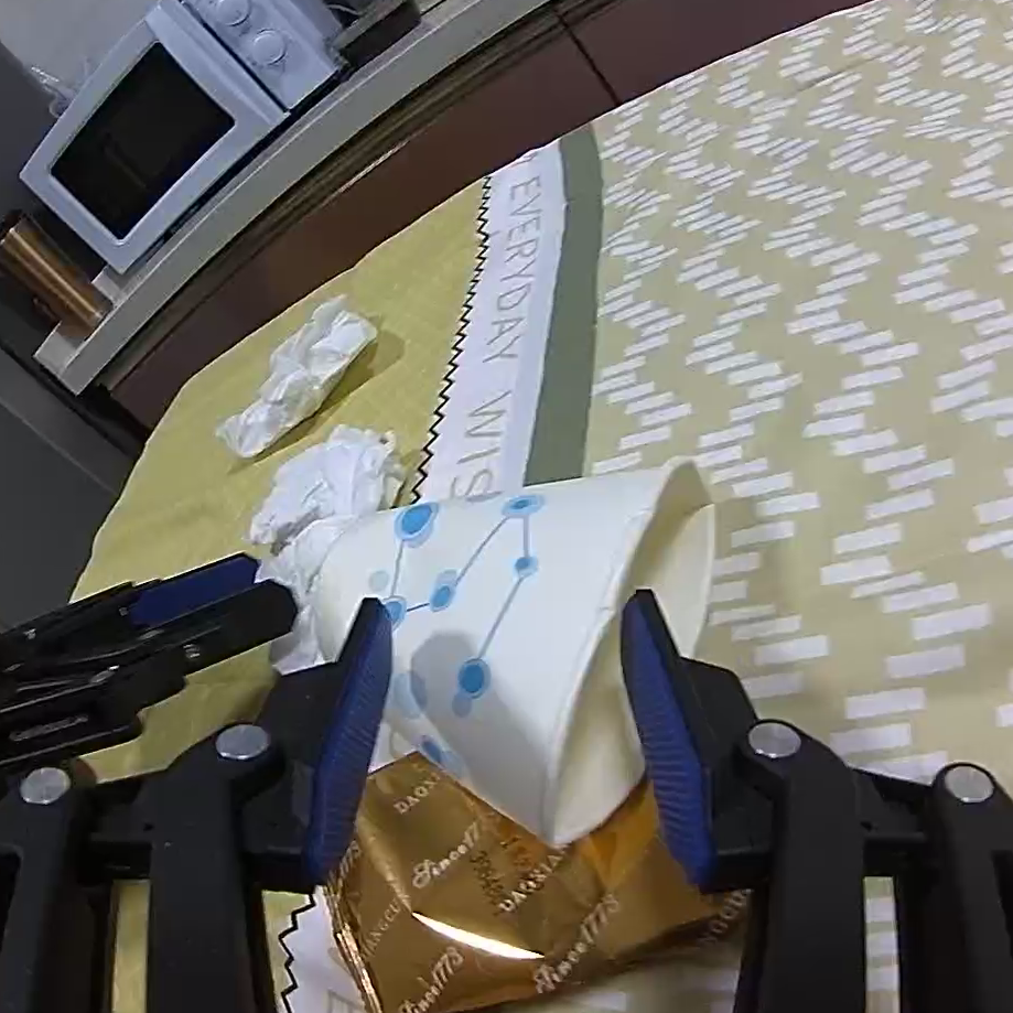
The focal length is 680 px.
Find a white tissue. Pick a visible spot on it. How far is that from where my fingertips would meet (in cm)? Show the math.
Where the fingertips would meet: pixel (504, 635), depth ~ 12.9 cm
White tissue: pixel (308, 365), depth ~ 34.3 cm
Forward = object depth - fingertip depth = 34.3 - 12.9 = 21.4 cm
Right of the fingertips ~ -10.1 cm
Down from the fingertips ~ -8.0 cm
Total distance = sqrt(forward**2 + right**2 + down**2) = sqrt(21.4**2 + (-10.1)**2 + (-8.0)**2) = 25.0 cm
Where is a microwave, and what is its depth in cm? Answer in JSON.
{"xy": [228, 51], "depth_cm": 70.5}
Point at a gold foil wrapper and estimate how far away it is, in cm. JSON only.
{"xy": [454, 912], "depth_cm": 11.2}
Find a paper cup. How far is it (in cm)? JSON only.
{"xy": [504, 599], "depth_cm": 12.6}
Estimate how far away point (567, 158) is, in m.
0.336
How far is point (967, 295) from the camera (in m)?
0.149
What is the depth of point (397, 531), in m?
0.159
